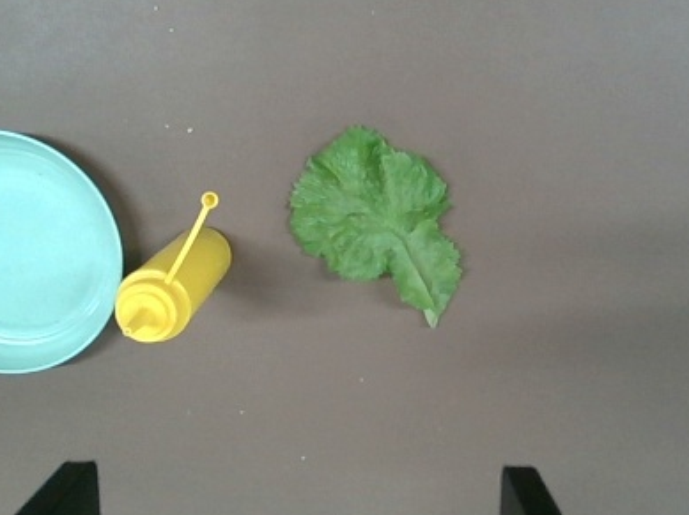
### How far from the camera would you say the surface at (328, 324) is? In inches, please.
23

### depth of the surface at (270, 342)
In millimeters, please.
579

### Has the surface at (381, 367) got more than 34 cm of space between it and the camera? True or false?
True.

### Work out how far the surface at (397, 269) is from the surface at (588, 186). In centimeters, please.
17

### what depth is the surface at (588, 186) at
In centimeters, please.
54

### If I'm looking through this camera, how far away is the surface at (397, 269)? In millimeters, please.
542

